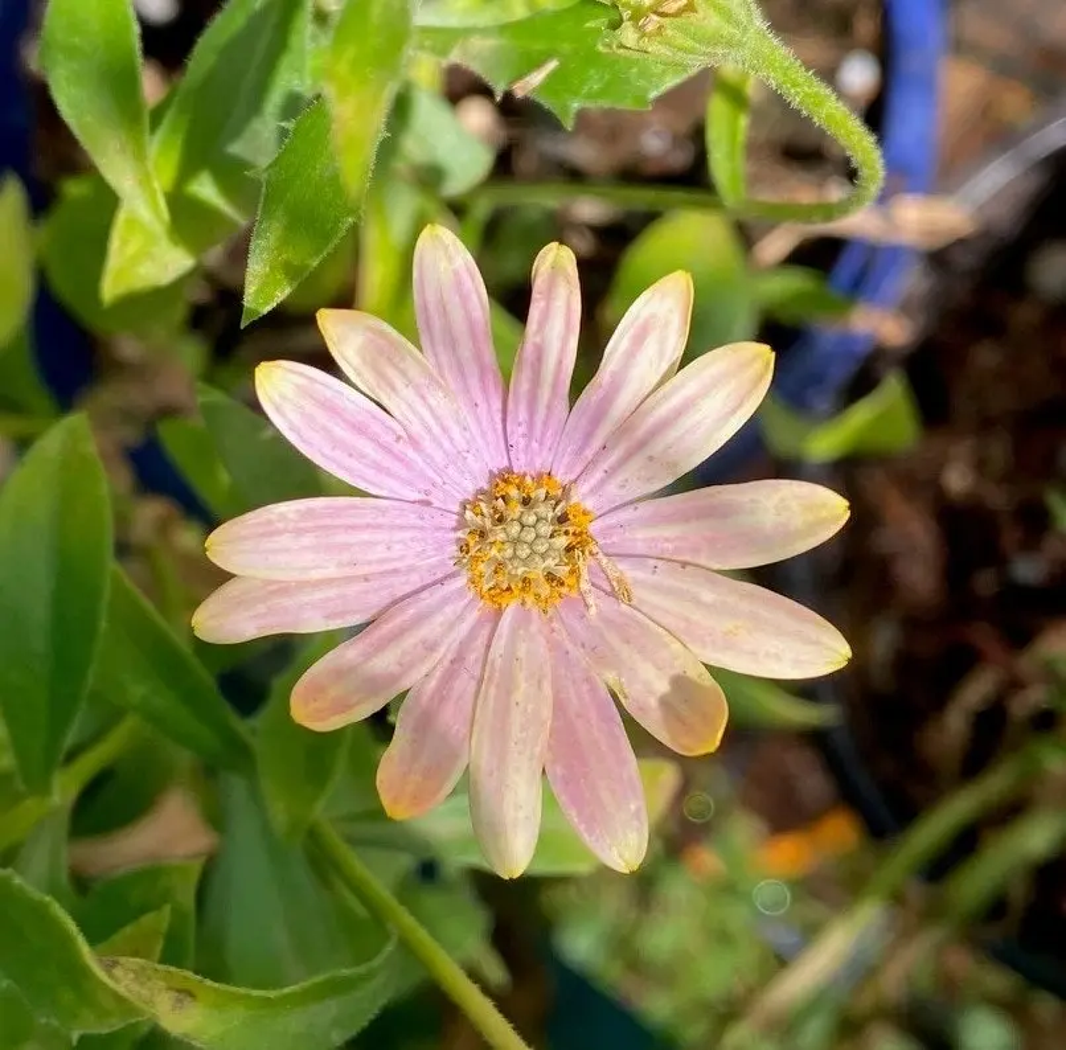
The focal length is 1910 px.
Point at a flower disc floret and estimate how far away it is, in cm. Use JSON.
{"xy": [525, 541], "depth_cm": 19.5}
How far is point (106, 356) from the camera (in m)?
0.293
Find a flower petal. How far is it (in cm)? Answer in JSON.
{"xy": [509, 742], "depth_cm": 18.0}
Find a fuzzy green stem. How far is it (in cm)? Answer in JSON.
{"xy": [593, 191], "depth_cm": 22.8}
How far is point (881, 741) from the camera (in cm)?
30.8
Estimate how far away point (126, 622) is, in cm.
20.1
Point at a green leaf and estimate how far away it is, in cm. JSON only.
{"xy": [552, 836], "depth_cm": 22.1}
